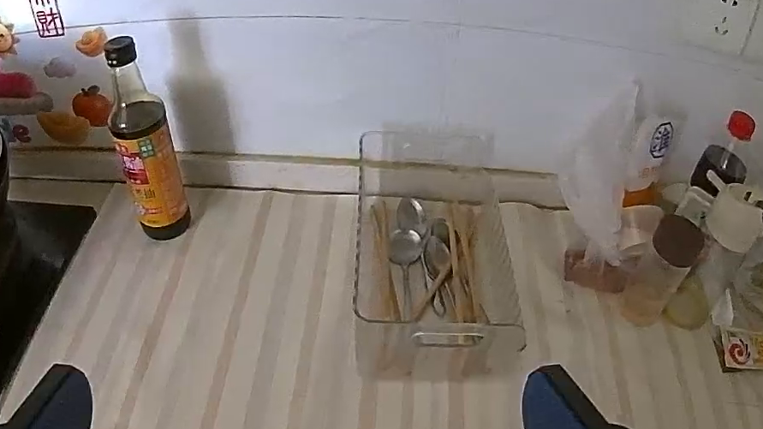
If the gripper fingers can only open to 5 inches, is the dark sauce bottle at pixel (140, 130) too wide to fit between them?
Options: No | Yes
No

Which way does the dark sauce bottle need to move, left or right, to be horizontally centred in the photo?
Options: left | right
right

